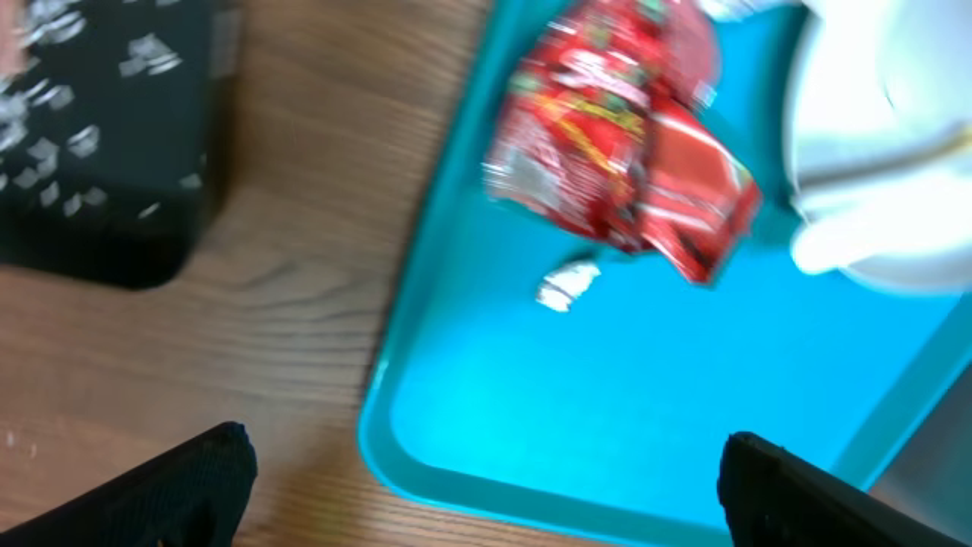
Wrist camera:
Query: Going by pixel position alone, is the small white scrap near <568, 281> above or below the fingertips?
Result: Above
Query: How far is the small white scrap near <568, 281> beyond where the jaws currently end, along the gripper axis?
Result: About 6 in
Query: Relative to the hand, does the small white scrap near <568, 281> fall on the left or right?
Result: Right
